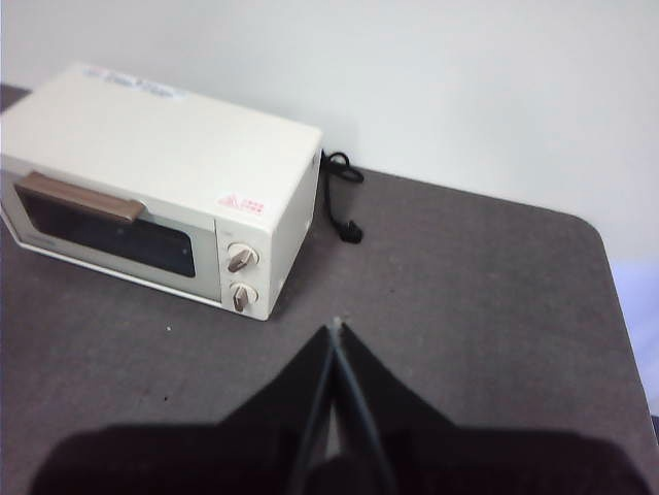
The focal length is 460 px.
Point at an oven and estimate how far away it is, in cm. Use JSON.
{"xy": [155, 175], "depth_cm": 51.6}
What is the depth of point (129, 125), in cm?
56.7
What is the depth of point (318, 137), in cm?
61.7
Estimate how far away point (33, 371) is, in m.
0.551
